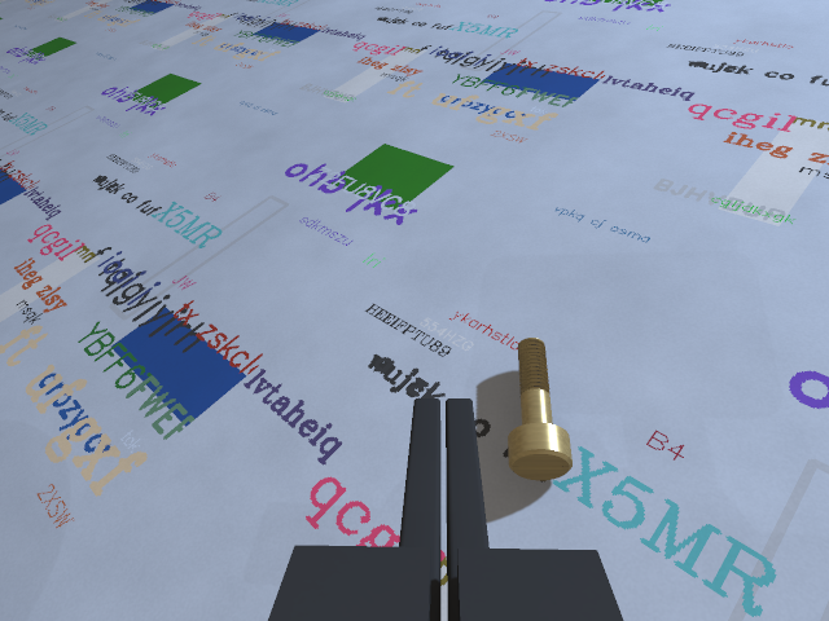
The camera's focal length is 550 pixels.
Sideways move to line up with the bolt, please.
Right by 0.9 inches
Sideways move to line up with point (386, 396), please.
Left by 0.7 inches
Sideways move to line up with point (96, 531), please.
Left by 3.7 inches
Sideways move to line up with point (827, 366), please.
Right by 4.0 inches
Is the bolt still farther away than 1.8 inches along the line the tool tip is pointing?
No
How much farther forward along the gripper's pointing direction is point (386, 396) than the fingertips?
Around 2.1 inches
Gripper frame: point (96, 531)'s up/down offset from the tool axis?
Down by 1.8 inches
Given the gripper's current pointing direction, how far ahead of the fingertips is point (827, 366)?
Around 1.7 inches
